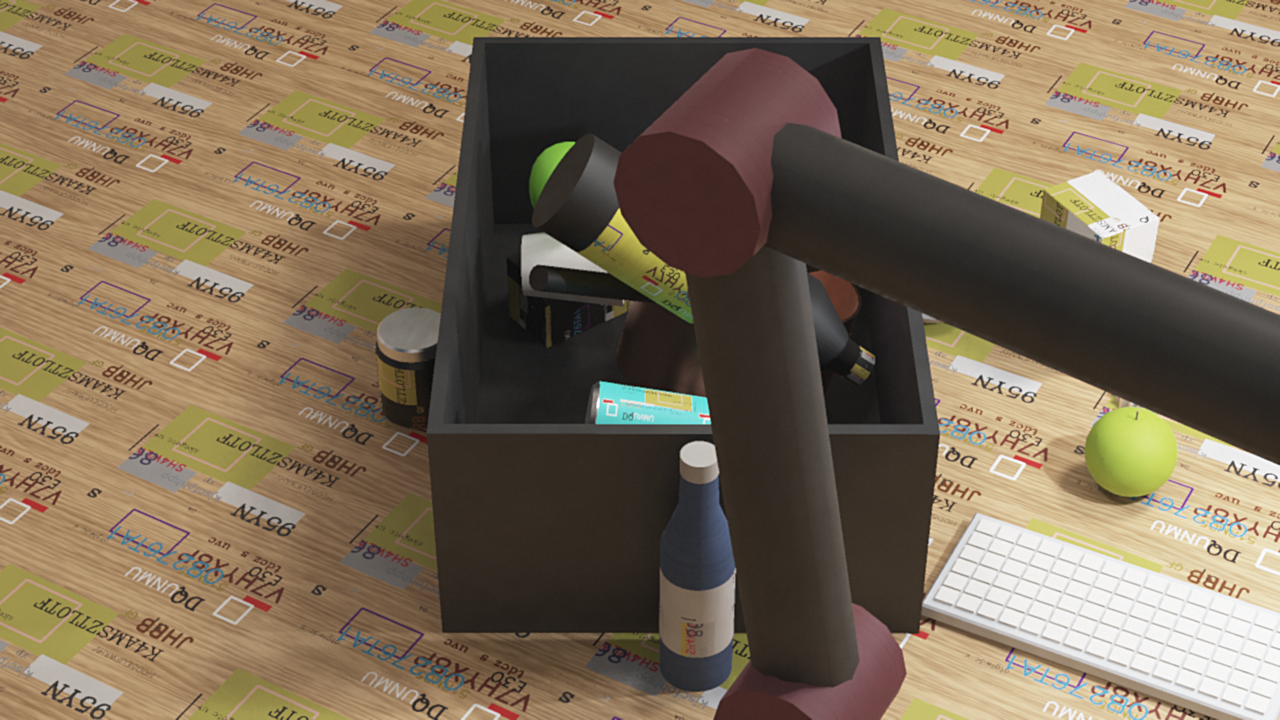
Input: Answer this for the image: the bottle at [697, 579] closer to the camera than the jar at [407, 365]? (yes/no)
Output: yes
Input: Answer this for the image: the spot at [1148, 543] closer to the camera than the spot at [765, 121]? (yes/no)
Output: no
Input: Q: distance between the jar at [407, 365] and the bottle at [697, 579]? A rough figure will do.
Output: 0.4 m
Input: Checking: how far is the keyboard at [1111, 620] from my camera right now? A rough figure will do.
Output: 1.9 m
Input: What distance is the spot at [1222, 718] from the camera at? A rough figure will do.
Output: 1.8 m
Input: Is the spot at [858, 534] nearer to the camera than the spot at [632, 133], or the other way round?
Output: the spot at [858, 534]
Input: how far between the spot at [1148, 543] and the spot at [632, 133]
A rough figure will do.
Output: 0.7 m
